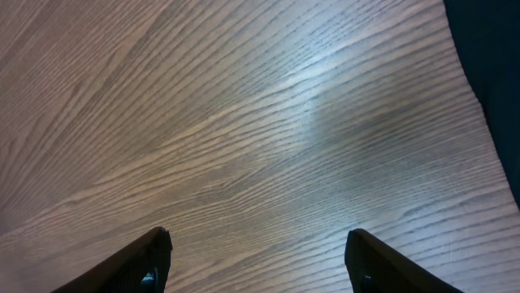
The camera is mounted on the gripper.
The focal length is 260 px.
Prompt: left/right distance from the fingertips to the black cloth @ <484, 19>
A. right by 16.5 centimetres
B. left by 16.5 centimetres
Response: A

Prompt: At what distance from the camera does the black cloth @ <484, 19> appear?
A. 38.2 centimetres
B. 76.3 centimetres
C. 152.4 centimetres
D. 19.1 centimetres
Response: D

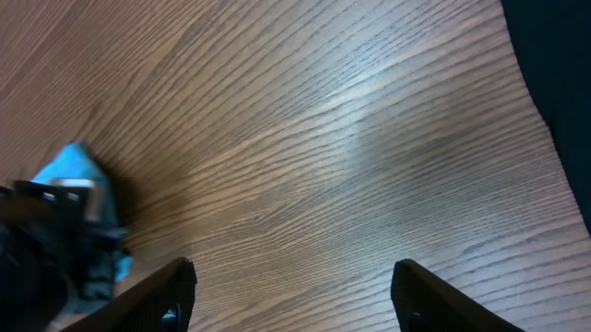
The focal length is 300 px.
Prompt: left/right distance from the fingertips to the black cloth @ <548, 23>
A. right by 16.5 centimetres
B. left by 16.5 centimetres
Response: A

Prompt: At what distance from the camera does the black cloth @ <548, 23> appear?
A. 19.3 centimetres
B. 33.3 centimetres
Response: A

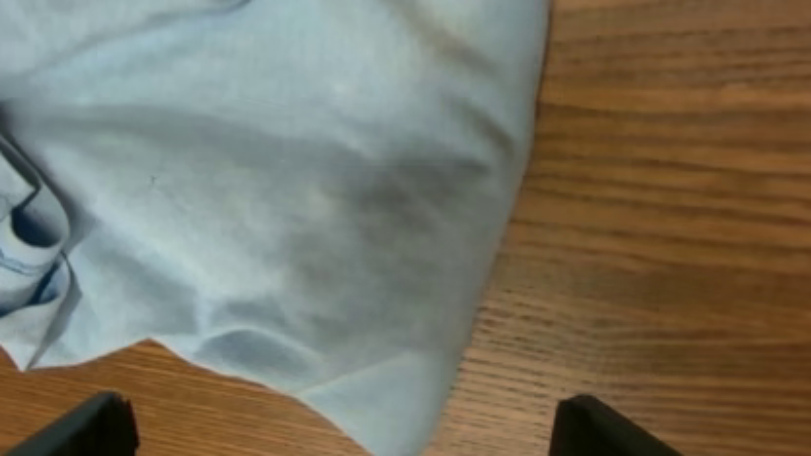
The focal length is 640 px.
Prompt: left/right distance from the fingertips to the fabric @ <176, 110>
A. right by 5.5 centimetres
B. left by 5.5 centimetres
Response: B

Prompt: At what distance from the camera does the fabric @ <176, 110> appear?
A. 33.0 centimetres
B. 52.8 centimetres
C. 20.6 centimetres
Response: C

